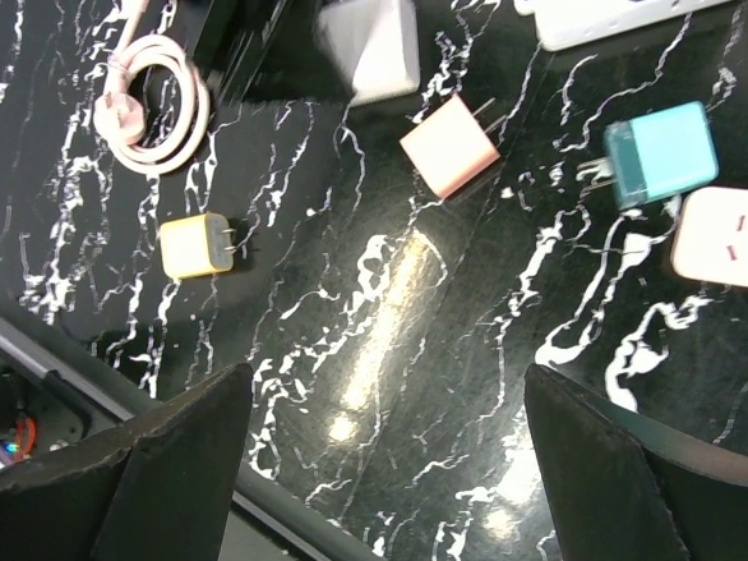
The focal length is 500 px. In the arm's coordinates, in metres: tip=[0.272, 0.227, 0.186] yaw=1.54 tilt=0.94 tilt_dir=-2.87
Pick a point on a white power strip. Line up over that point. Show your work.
White power strip: at (735, 239)
Going straight down, the gripper lands at: (496, 344)
Error right in the picture ≈ 0.120 m
Error up in the picture ≈ 0.052 m
Picture right, in the arm's axes = (cos(yaw), sin(yaw)) = (cos(1.54), sin(1.54)) = (0.031, 1.000)
Picture up, in the arm's axes = (-sin(yaw), cos(yaw)) = (-1.000, 0.031)
Move = error right × picture right + error up × picture up = 0.120 × (0.031, 1.000) + 0.052 × (-1.000, 0.031) = (-0.048, 0.122) m
New position = tip + move = (0.272, 0.227) + (-0.048, 0.122) = (0.224, 0.349) m
Length of the move = √((-0.048)² + 0.122²) = 0.131 m
Lined up before moving (within 0.02 m)? 0.131 ≥ 0.02, so no
